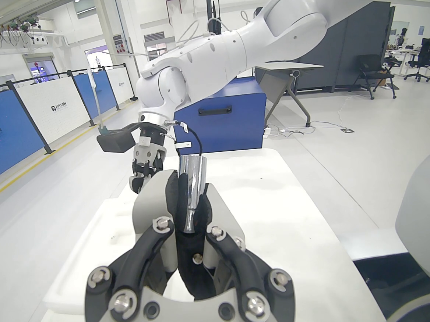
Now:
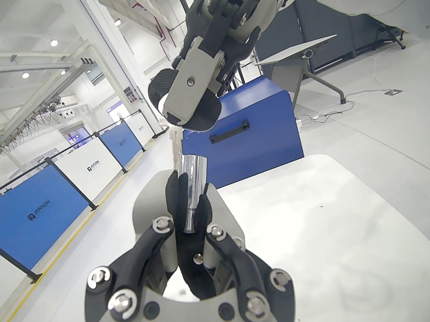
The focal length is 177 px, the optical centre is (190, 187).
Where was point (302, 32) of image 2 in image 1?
hidden
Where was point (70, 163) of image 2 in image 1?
[32, 95]
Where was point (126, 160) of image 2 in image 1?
[96, 113]
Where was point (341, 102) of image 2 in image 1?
[306, 125]
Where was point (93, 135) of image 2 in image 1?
[65, 73]
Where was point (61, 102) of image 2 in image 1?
[37, 24]
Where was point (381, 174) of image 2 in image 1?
[313, 187]
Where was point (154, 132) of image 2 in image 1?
[134, 94]
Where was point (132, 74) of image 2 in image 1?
[127, 23]
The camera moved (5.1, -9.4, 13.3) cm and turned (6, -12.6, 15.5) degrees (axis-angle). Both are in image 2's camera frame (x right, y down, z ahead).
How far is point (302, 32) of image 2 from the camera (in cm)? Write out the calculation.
Match in image 1: hidden, so can't triangulate
Estimated depth ≈ 299.0 cm
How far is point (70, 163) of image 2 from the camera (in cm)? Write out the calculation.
Match in image 1: (32, 95)
Lens distortion: too large to triangulate
Estimated depth ≈ 326.0 cm
